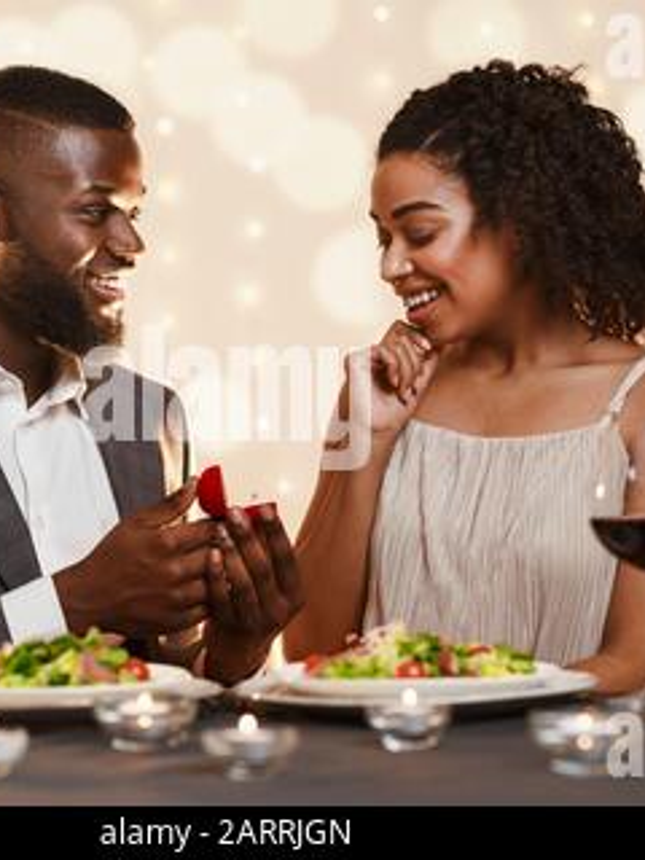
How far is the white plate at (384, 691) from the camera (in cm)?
153.0
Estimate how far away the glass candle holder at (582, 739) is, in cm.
128.1
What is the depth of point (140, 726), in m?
1.39
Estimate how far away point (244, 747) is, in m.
1.26
